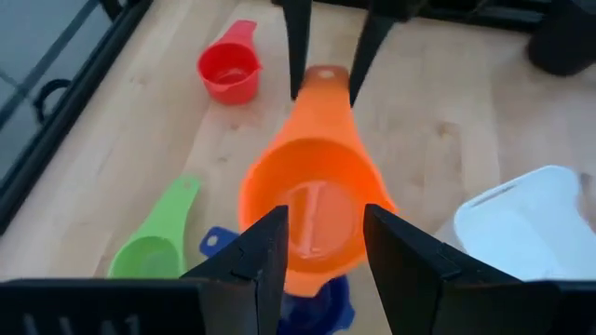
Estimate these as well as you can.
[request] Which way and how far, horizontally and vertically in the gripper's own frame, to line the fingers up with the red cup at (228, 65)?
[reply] left: 107 millimeters; up: 50 millimeters
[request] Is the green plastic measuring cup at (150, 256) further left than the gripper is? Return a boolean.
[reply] true
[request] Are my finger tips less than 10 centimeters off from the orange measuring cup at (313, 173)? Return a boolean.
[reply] true
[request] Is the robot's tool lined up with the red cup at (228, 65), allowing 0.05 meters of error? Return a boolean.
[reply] false
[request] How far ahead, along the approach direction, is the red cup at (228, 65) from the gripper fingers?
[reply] 325 millimeters
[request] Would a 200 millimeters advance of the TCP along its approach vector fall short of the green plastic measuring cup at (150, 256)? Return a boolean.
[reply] false
